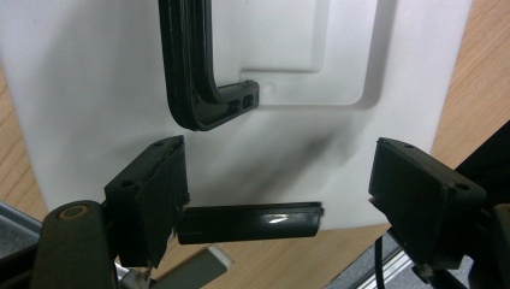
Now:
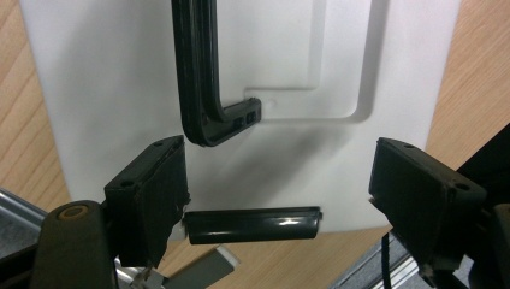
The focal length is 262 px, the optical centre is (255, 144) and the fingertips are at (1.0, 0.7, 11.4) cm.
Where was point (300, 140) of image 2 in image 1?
[301, 129]
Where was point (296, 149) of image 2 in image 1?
[297, 140]
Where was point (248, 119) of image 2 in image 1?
[245, 103]
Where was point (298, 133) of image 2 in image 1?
[299, 121]
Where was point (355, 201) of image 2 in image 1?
[359, 196]
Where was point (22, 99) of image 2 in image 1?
out of view
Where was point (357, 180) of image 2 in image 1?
[361, 173]
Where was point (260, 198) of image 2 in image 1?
[258, 193]
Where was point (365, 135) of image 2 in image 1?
[371, 124]
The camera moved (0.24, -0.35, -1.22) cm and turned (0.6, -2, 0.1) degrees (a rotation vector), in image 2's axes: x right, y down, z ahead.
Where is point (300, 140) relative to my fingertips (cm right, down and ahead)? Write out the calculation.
Match in image 1: (301, 129)
Lens distortion: small
Without the rotation = (301, 129) rotated by (-0.6, 2, -0.1) degrees = (310, 132)
Parallax in x = 310 - 300 = 10 px
Pixels from centre = 310 - 255 = 55 px
Depth = (focal length · move right - pixels from centre · move ahead) / parallax = (262 · 0.24 - 55 · (-1.22)) / 10 = (62.88 - (-67.1)) / 10 = 129.98 / 10 = 13.0 cm
Right of the camera = (x - centre x) · depth / focal length = (300 - 255) · 13.0 / 262 = 2.2 cm
Down from the camera = (y - centre y) · depth / focal length = (140 - 144) · 13.0 / 262 = -0.2 cm
Offset = (right, down, depth) - fingertips = (2.2, -0.2, 13.0) - (1.0, 0.7, 11.4) = (1.2, -0.9, 1.6) cm
Would closing now pinch that exact spot? no
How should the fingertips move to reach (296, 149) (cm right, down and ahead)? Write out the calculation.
Match in image 1: (297, 140)
Lens distortion: small
Without the rotation = (297, 140) rotated by (-0.6, 2, -0.1) degrees = (306, 143)
Parallax in x = 306 - 296 = 10 px
Pixels from centre = 306 - 255 = 51 px
Depth = (focal length · move right - pixels from centre · move ahead) / parallax = (262 · 0.24 - 51 · (-1.22)) / 10 = (62.88 - (-62.22)) / 10 = 125.1 / 10 = 12.5 cm
Right of the camera = (x - centre x) · depth / focal length = (296 - 255) · 12.5 / 262 = 2.0 cm
Down from the camera = (y - centre y) · depth / focal length = (149 - 144) · 12.5 / 262 = 0.2 cm
Offset = (right, down, depth) - fingertips = (2.0, 0.2, 12.5) - (1.0, 0.7, 11.4) = (1.0, -0.5, 1.1) cm
Would closing now pinch that exact spot? maybe
